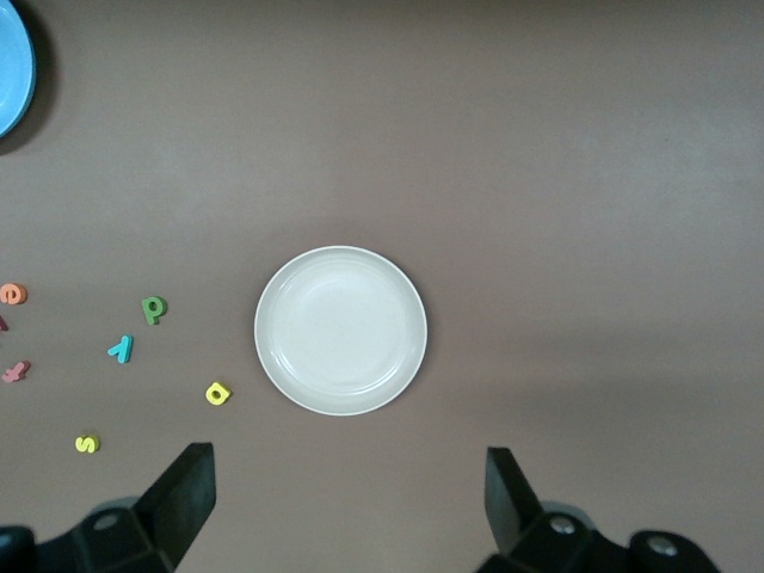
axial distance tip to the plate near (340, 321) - 38.4 cm.
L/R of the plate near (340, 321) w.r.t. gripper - Left.
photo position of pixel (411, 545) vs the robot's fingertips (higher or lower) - Lower.
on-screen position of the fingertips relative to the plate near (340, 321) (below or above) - Below.
